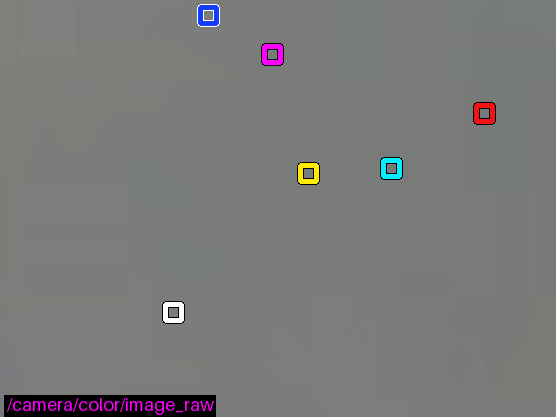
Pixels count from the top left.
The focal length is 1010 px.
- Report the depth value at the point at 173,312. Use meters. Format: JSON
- {"answer_m": 0.598}
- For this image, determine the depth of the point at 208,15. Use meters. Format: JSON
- {"answer_m": 0.559}
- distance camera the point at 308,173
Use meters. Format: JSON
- {"answer_m": 0.502}
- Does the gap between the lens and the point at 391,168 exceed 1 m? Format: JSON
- {"answer": false}
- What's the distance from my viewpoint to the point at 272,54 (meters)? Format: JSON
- {"answer_m": 0.521}
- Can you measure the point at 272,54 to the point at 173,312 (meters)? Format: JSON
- {"answer_m": 0.169}
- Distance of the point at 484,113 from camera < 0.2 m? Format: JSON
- {"answer": false}
